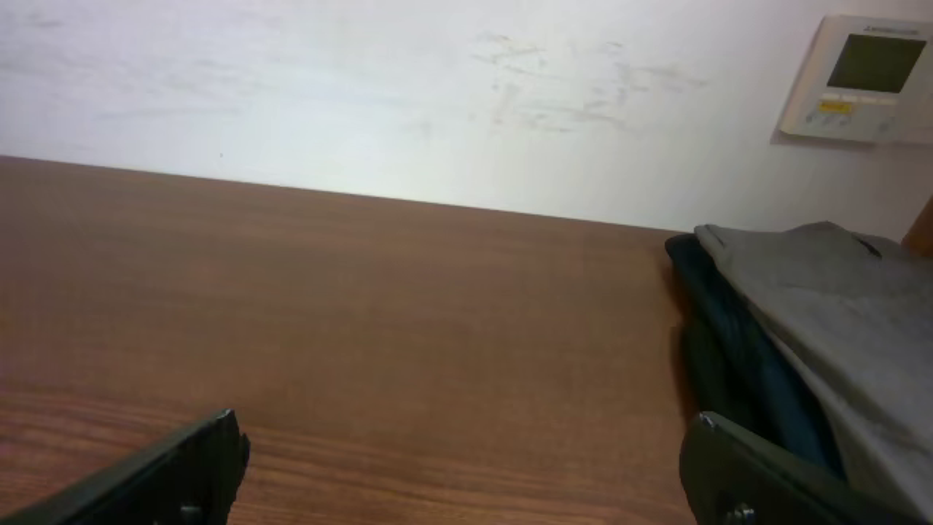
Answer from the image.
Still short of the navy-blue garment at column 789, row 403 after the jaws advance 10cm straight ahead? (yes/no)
Yes.

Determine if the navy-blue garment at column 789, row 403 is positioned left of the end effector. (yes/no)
No.

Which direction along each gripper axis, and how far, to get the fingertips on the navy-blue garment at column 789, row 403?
22.4cm right; 15.2cm down; 18.3cm forward.

